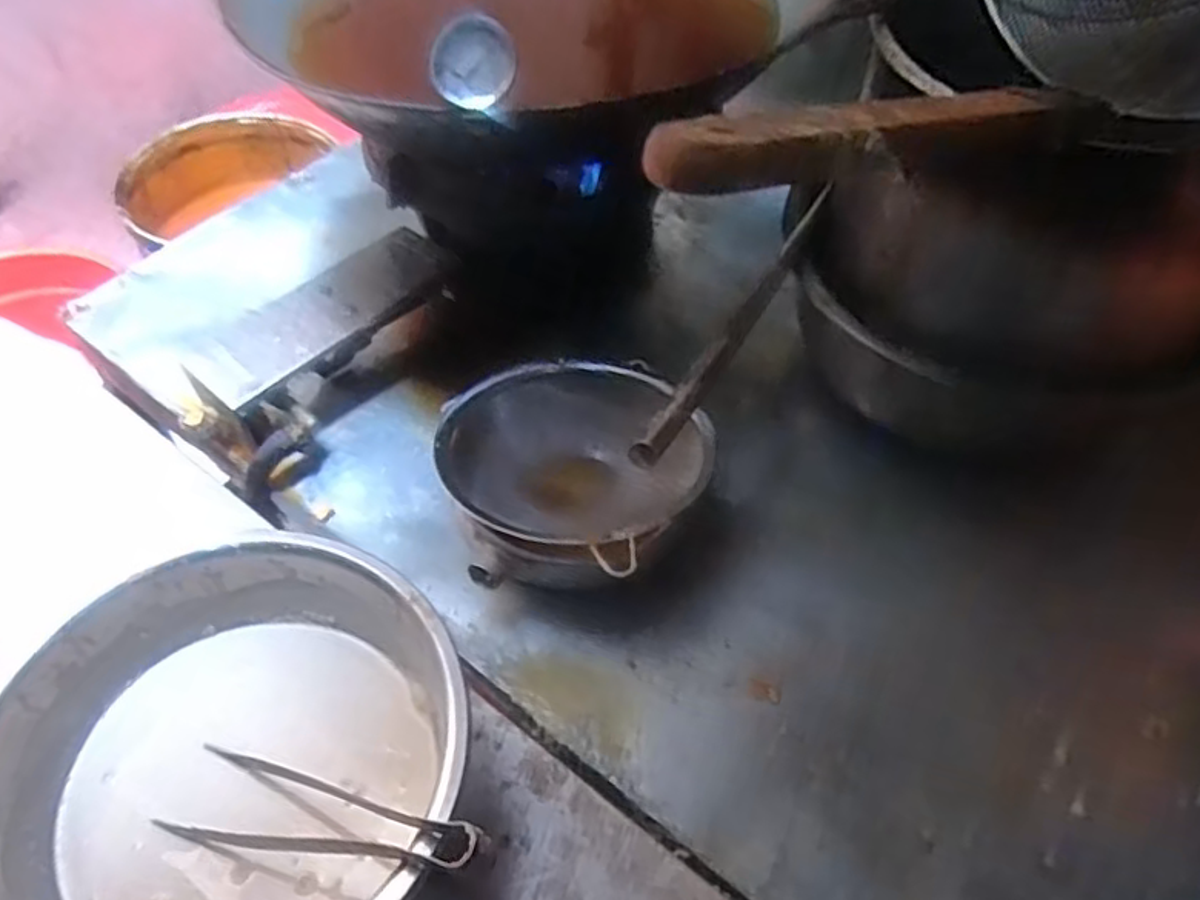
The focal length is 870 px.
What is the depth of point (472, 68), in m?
0.511
